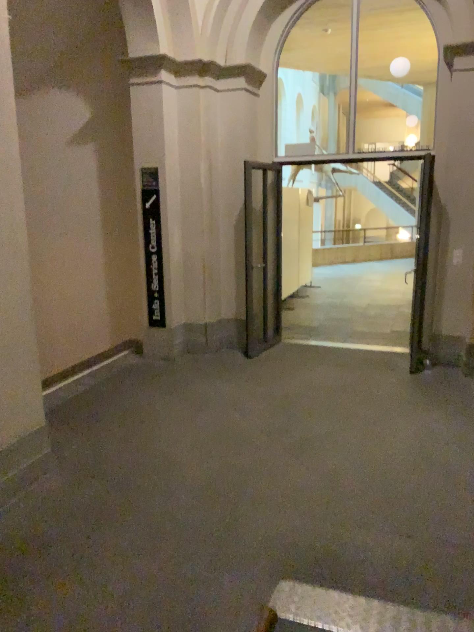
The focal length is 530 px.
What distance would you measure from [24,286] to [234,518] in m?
1.82

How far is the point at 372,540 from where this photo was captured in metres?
2.74

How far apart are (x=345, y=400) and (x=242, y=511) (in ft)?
6.24

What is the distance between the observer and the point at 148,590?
7.91 feet

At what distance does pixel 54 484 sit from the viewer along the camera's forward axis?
10.8 feet

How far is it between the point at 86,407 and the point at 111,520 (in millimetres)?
1739

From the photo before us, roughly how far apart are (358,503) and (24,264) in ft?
7.94

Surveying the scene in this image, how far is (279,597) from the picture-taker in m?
2.33

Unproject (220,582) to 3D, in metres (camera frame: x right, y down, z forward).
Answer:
(-0.08, 1.25, 2.44)

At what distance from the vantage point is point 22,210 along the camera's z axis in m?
3.14

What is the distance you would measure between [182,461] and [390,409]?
1.85 m

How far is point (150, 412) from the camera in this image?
14.5ft

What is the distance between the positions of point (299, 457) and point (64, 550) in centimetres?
163

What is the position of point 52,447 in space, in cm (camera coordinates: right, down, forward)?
(-133, 95, 377)

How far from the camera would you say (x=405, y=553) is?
2.64 meters

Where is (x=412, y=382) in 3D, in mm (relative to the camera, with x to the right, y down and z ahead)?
(1652, 650, 4996)

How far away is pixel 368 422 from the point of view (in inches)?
164

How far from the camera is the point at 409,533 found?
2.80 meters
